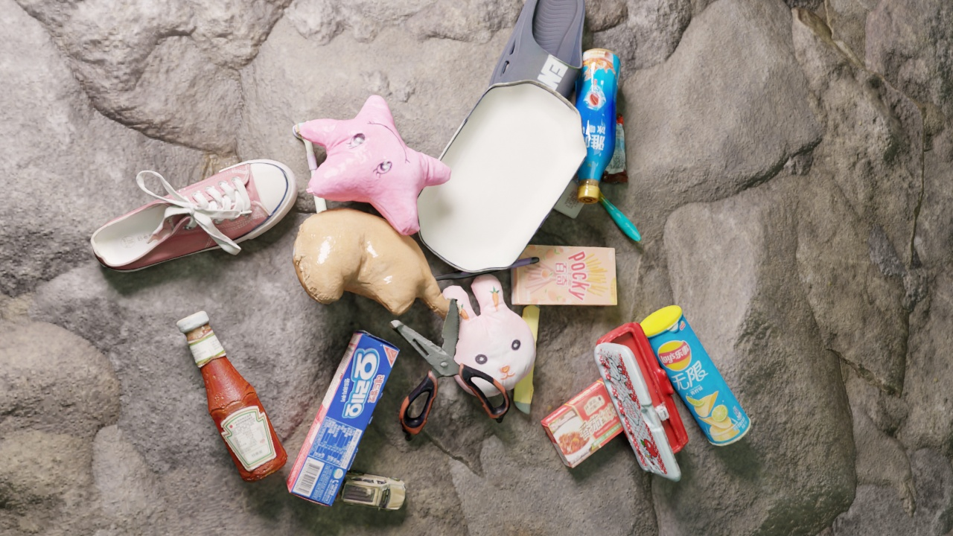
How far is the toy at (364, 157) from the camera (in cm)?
83.7
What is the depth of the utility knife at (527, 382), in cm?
95.2
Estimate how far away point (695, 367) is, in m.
0.973
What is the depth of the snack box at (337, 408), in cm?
84.2
